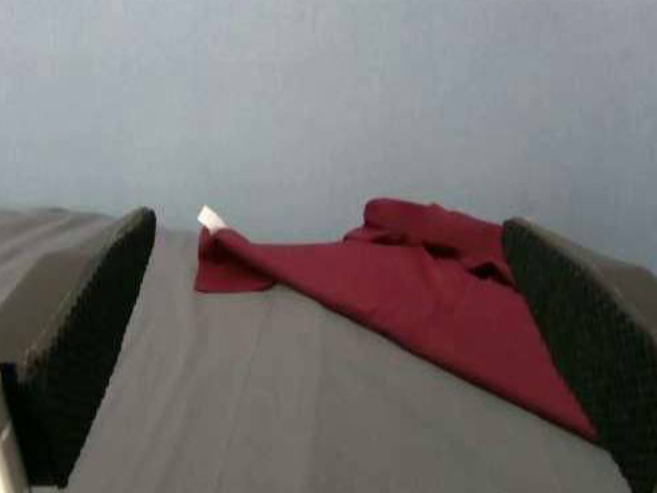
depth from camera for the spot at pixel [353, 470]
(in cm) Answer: 32.1 centimeters
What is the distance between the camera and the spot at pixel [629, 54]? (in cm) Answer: 43.8 centimeters
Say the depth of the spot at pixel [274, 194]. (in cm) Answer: 51.7 centimeters
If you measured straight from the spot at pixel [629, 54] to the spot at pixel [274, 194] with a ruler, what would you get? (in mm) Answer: 376 millimeters
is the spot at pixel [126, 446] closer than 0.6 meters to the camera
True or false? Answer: true
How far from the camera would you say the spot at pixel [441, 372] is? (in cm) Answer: 39.9 centimeters
